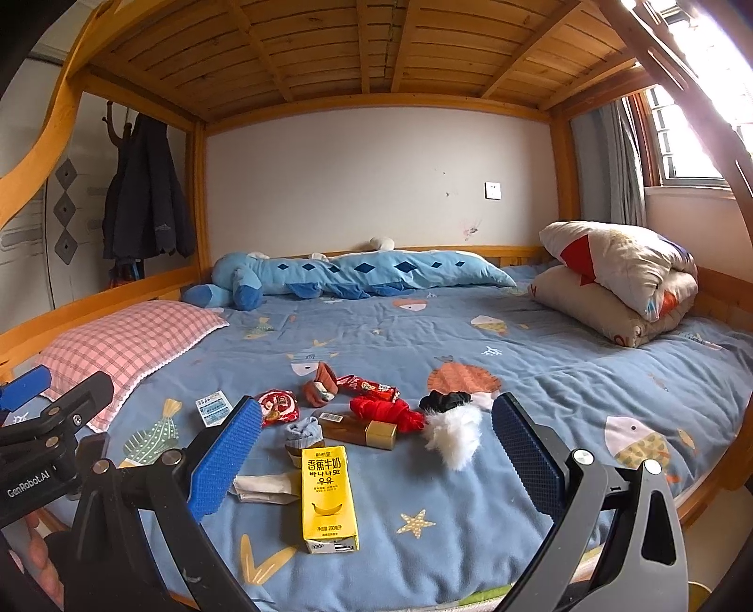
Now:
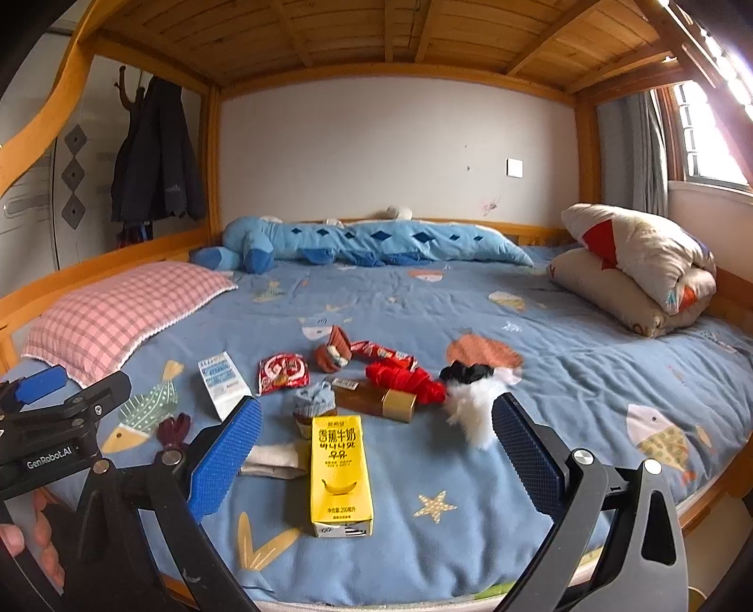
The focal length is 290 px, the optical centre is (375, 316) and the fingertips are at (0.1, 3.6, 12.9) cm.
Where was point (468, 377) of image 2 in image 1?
[443, 406]
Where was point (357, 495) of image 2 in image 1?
[343, 515]
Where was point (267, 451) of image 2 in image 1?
[263, 480]
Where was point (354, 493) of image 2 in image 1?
[340, 513]
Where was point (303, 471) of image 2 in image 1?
[296, 497]
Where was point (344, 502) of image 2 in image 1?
[331, 521]
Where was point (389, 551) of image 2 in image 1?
[375, 564]
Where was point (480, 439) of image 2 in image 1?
[455, 462]
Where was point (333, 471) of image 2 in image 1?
[322, 495]
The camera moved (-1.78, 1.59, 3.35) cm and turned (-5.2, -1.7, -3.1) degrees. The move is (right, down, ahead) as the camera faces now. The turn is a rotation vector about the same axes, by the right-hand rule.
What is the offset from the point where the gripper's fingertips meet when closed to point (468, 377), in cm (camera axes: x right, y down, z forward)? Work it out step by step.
In image 1: (443, 406)
Lens distortion: small
With the camera's turn undone = (443, 406) rotated by (5.2, 1.7, 3.1) degrees = (446, 382)
Disparity in x = 446 - 468 = -22 px
Pixels from centre = 446 - 375 = 71 px
Depth = (focal length * move right - pixels from centre * move ahead) / disparity = (290 * (-1.78) - 71 * 3.35) / (-22) = (-516.2 - 237.85) / (-22) = -754.05 / (-22) = 34.3 cm
Right of the camera: about 11.5 cm
Down from the camera: about 7.7 cm
Offset = (right, down, depth) - fingertips = (11.5, 7.7, 34.3) - (0.1, 3.6, 12.9) = (11.4, 4.1, 21.4) cm
Would closing now pinch that exact spot? no
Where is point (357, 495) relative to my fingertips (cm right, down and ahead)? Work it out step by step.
In image 1: (343, 515)
Lens distortion: too large to triangulate
Depth: about 19.6 cm
Right of the camera: about -1.4 cm
Down from the camera: about 14.1 cm
Offset = (right, down, depth) - fingertips = (-1.4, 14.1, 19.6) - (0.1, 3.6, 12.9) = (-1.5, 10.5, 6.7) cm
Would closing now pinch that exact spot? no
